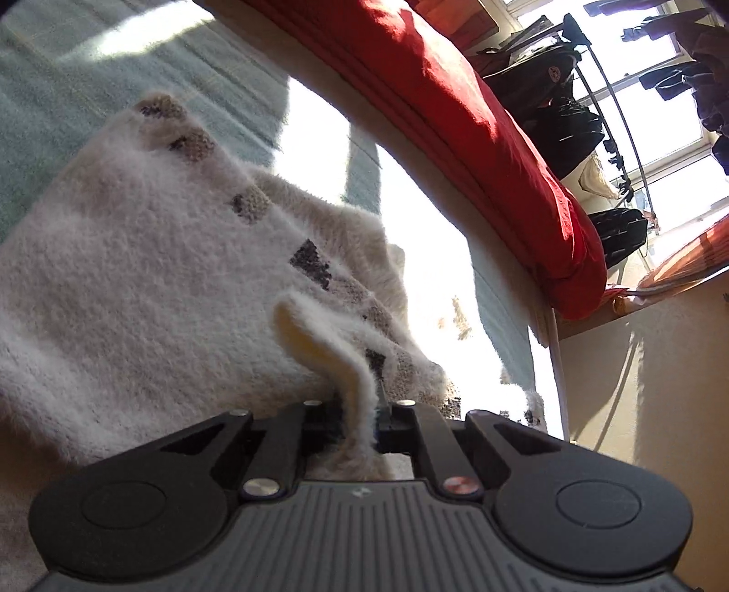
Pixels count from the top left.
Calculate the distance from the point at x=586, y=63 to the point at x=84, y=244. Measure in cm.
~241.6 centimetres

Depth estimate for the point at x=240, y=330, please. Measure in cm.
~14.5 centimetres

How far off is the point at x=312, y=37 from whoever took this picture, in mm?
~366 millimetres

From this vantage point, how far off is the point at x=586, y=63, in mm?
~1313 millimetres

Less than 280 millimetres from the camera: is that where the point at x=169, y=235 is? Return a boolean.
true

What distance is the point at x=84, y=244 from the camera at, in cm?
~9.6 centimetres

